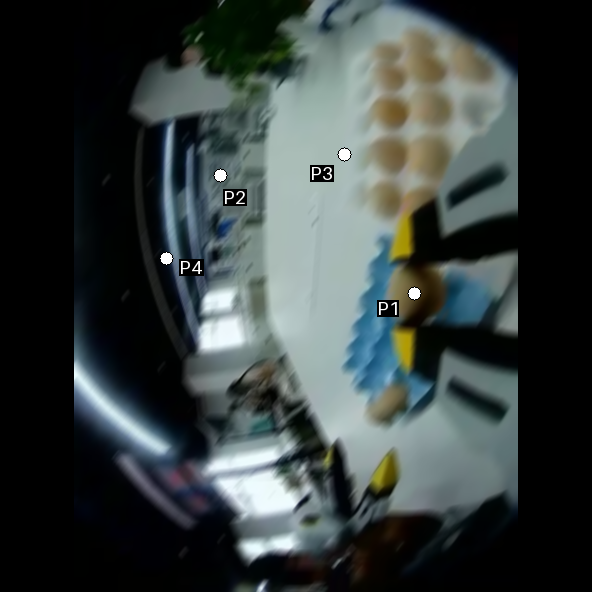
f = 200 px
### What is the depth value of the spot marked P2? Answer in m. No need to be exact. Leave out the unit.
5.1

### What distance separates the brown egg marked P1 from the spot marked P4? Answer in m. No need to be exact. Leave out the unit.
5.0

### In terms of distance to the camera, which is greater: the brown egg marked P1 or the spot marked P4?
spot marked P4

